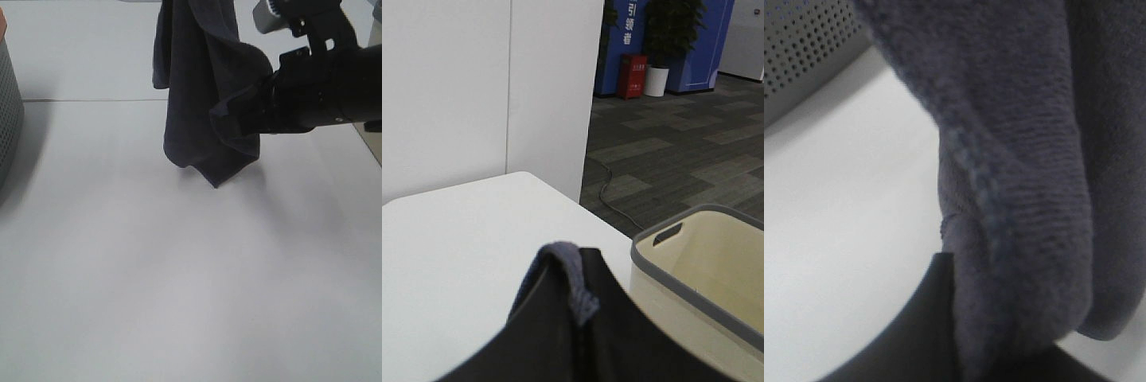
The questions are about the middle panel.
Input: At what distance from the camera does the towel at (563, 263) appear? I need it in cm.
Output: Close to 10.5 centimetres.
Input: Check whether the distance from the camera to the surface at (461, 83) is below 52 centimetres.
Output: no
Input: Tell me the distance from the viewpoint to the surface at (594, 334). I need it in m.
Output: Somewhere near 0.076 metres.
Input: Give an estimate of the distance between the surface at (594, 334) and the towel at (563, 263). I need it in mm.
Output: Somewhere around 30 millimetres.
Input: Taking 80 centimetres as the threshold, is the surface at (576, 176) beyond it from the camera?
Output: yes
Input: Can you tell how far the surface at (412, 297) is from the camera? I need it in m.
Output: Estimated at 0.715 metres.
